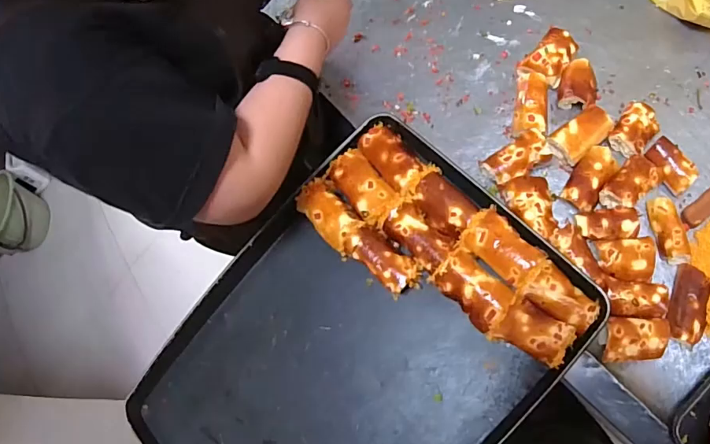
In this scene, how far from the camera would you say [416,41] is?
0.71m

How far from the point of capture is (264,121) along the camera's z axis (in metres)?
0.49

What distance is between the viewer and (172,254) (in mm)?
1701

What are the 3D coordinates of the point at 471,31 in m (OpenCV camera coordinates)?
(0.168, -0.297, 0.695)

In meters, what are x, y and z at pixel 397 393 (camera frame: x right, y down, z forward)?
(0.044, 0.205, 0.558)

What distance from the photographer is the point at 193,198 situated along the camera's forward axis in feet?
1.47

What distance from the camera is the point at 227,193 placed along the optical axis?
46.3cm

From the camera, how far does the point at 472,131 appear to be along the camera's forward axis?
646 millimetres

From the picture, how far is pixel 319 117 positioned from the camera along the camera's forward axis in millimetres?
677

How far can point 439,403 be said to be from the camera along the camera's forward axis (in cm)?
53.9

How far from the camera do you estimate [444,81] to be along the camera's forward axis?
2.230ft
